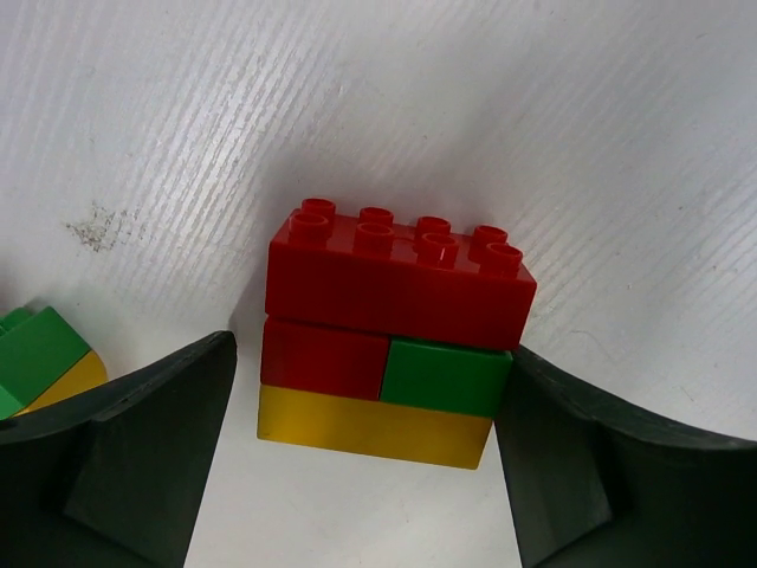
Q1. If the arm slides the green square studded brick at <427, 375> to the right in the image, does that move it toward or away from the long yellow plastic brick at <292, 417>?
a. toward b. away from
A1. b. away from

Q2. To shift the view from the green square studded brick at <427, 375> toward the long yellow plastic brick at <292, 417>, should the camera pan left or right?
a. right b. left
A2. b. left

